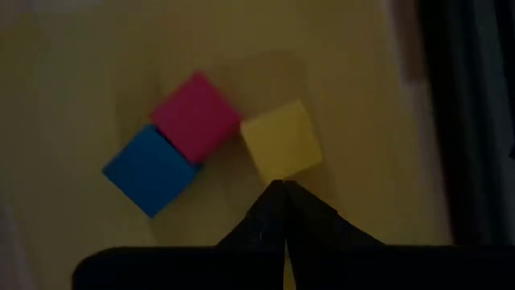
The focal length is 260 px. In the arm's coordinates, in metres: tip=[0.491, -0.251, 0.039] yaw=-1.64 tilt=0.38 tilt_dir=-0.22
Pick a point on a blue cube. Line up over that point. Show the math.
Blue cube: pixel (149, 168)
Going straight down, the gripper lands at: (273, 180)
Gap right in the picture ≈ -0.059 m
Gap up in the picture ≈ 0.009 m
Picture right, in the arm's axes = (cos(yaw), sin(yaw)) = (cos(-1.64), sin(-1.64)) = (-0.069, -0.998)
Picture up, in the arm's axes = (-sin(yaw), cos(yaw)) = (0.998, -0.069)
Move = gap right * picture right + gap up * picture up = -0.059 * (-0.069, -0.998) + 0.009 * (0.998, -0.069) = (0.013, 0.058) m
Target = tip + move = (0.491, -0.251) + (0.013, 0.058) = (0.504, -0.193) m
Length of the move = sqrt(0.013^2 + 0.058^2) = 0.059 m
Lined up before the move (within 0.02 m)? 0.059 >= 0.02, so no
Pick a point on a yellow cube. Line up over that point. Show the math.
Yellow cube: pixel (281, 138)
Going straight down, the gripper lands at: (273, 180)
Gap right in the picture ≈ -0.001 m
Gap up in the picture ≈ 0.022 m
Picture right, in the arm's axes = (cos(yaw), sin(yaw)) = (cos(-1.64), sin(-1.64)) = (-0.069, -0.998)
Picture up, in the arm's axes = (-sin(yaw), cos(yaw)) = (0.998, -0.069)
Move = gap right * picture right + gap up * picture up = -0.001 * (-0.069, -0.998) + 0.022 * (0.998, -0.069) = (0.022, -0.001) m
Target = tip + move = (0.491, -0.251) + (0.022, -0.001) = (0.513, -0.252) m
Length of the move = sqrt(0.022^2 + (-0.001)^2) = 0.022 m
Lined up before the move (within 0.02 m)? 0.022 >= 0.02, so no
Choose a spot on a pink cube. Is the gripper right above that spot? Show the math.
Pink cube: pixel (195, 115)
Going straight down, the gripper lands at: (273, 180)
Gap right in the picture ≈ -0.039 m
Gap up in the picture ≈ 0.032 m
Picture right, in the arm's axes = (cos(yaw), sin(yaw)) = (cos(-1.64), sin(-1.64)) = (-0.069, -0.998)
Picture up, in the arm's axes = (-sin(yaw), cos(yaw)) = (0.998, -0.069)
Move = gap right * picture right + gap up * picture up = -0.039 * (-0.069, -0.998) + 0.032 * (0.998, -0.069) = (0.035, 0.037) m
Target = tip + move = (0.491, -0.251) + (0.035, 0.037) = (0.526, -0.214) m
Length of the move = sqrt(0.035^2 + 0.037^2) = 0.051 m
Lined up (within 0.02 m)? 0.051 >= 0.02, so no
